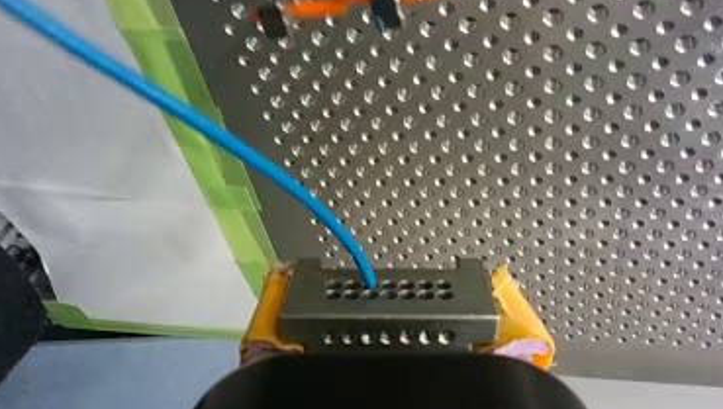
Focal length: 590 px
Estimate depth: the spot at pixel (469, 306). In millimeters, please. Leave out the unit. 112
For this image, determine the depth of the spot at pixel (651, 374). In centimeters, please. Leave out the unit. 49.8
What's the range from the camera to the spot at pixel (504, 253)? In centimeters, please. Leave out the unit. 42.1
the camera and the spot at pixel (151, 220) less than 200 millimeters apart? nope
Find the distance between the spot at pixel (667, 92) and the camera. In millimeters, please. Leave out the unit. 298
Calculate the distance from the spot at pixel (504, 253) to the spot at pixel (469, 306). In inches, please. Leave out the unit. 12.6
